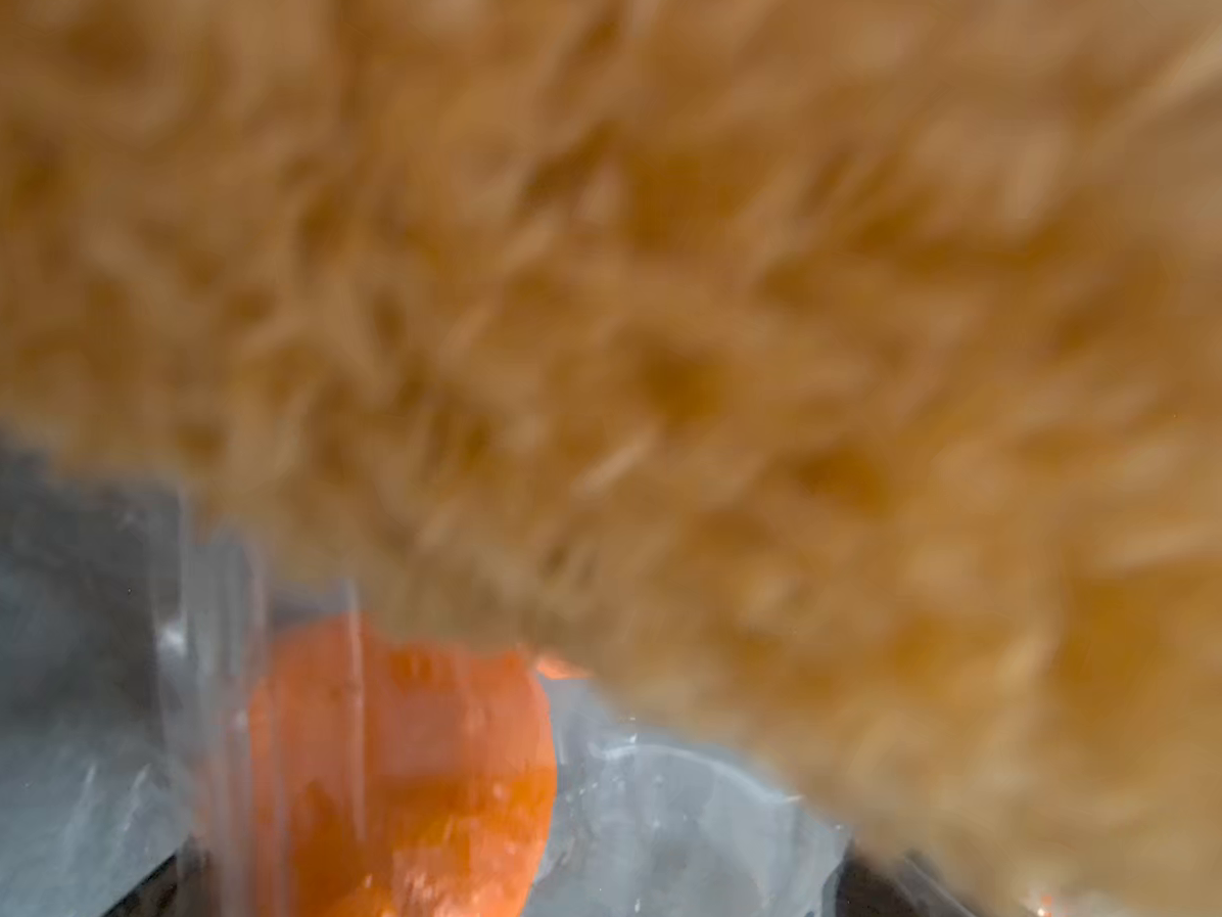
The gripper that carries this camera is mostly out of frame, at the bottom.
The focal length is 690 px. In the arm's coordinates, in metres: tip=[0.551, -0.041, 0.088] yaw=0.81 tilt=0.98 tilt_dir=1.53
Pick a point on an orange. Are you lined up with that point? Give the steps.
Orange: at (407, 816)
Going straight down, the gripper lands at: (432, 858)
Offset right in the picture ≈ -0.002 m
Offset up in the picture ≈ 0.006 m
Picture right, in the arm's axes = (cos(yaw), sin(yaw)) = (cos(0.81), sin(0.81)) = (0.689, 0.724)
Picture up, in the arm's axes = (-sin(yaw), cos(yaw)) = (-0.724, 0.689)
Move = offset right × picture right + offset up × picture up = -0.002 × (0.689, 0.724) + 0.006 × (-0.724, 0.689) = (-0.006, 0.003) m
Goal = tip + move = (0.551, -0.041) + (-0.006, 0.003) = (0.545, -0.038) m
Distance to move = √((-0.006)² + 0.003²) = 0.007 m
Lined up (within 0.02 m)? 0.007 < 0.02, so yes
